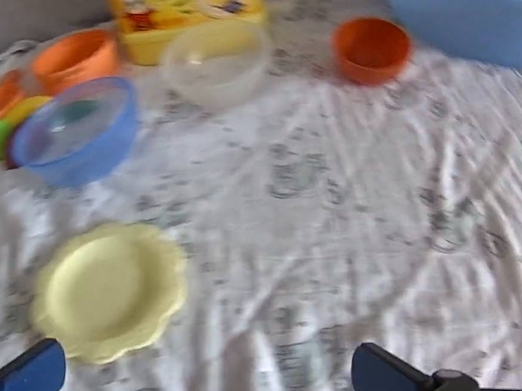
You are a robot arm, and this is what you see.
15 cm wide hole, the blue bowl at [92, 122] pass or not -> yes
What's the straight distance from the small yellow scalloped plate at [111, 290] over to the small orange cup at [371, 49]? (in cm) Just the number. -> 28.6
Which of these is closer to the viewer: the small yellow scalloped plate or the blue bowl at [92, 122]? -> small yellow scalloped plate
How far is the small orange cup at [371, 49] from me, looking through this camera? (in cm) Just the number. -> 33.9
